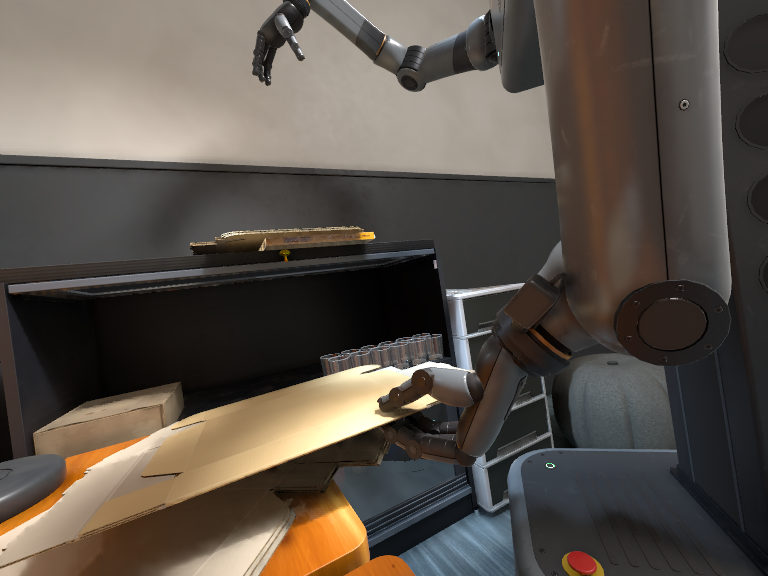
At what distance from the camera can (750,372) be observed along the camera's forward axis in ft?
1.23

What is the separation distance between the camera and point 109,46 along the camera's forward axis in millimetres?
935

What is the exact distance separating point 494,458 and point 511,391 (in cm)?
77.1

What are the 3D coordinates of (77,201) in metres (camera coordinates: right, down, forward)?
(-0.828, -0.234, 0.869)

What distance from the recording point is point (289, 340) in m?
1.06

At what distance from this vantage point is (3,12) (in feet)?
2.75

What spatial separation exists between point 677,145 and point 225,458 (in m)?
0.37

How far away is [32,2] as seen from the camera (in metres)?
0.87

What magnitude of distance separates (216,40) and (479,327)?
4.130 ft

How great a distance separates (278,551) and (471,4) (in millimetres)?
2180

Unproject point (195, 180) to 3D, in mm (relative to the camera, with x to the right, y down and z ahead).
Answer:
(-585, -334, 998)

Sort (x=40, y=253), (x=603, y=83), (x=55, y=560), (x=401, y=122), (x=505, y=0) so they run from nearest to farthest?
1. (x=603, y=83)
2. (x=55, y=560)
3. (x=505, y=0)
4. (x=40, y=253)
5. (x=401, y=122)

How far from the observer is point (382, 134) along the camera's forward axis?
132.4cm

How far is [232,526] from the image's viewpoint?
0.28 metres

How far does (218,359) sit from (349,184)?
758mm

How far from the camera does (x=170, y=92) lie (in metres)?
1.00

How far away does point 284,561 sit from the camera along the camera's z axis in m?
0.24

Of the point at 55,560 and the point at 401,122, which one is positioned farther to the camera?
the point at 401,122

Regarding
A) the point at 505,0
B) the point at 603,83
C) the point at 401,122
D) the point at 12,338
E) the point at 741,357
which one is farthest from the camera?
the point at 401,122

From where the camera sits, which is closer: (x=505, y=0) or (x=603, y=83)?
(x=603, y=83)

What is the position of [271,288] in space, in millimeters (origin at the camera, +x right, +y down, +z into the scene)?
(-368, 2, 1051)

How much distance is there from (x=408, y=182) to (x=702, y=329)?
1.29m

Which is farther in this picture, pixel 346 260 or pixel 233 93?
pixel 233 93
